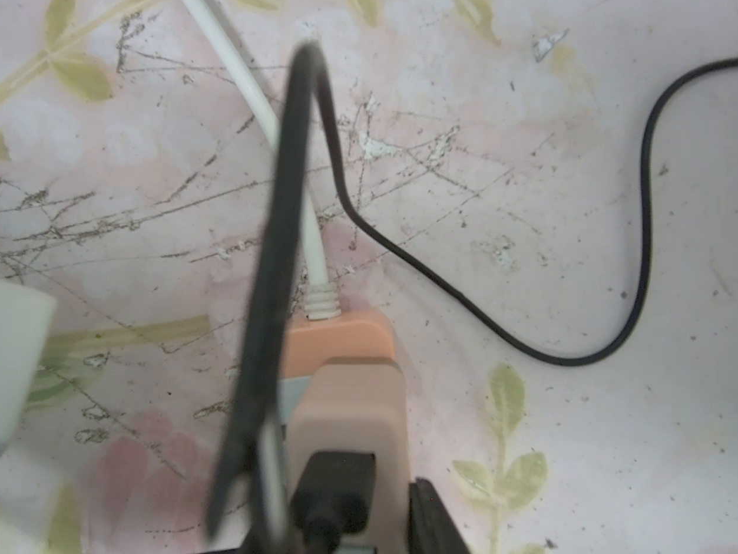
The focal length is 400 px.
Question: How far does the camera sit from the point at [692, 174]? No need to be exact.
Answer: The depth is 0.15 m.

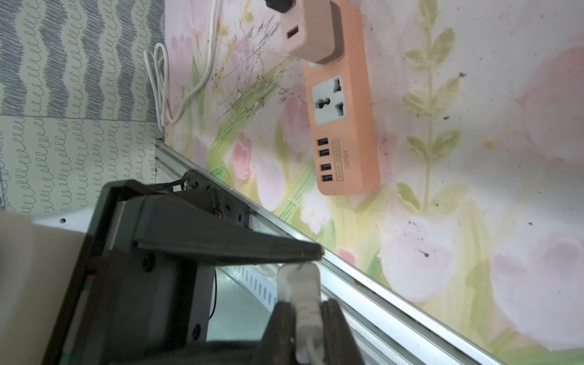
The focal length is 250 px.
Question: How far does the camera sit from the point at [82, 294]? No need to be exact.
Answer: The depth is 0.11 m.

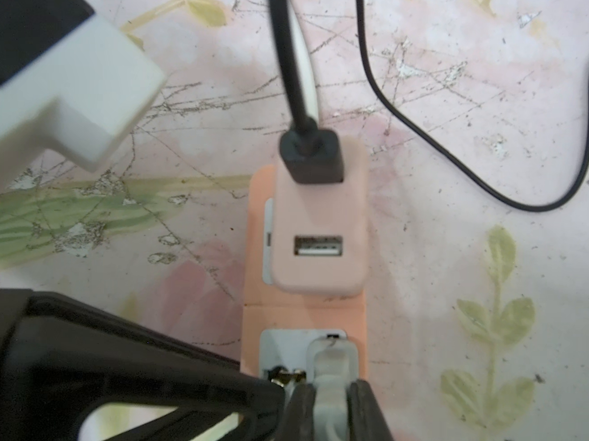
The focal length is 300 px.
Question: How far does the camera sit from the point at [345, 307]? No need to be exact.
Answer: The depth is 0.11 m.

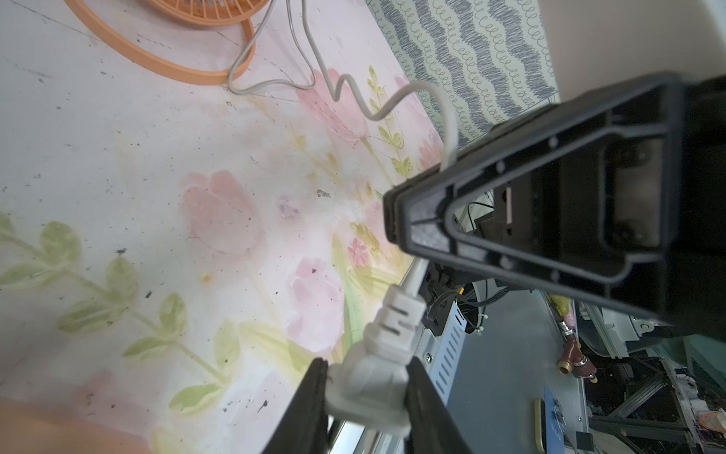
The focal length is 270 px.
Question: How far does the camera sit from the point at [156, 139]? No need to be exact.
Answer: The depth is 0.19 m.

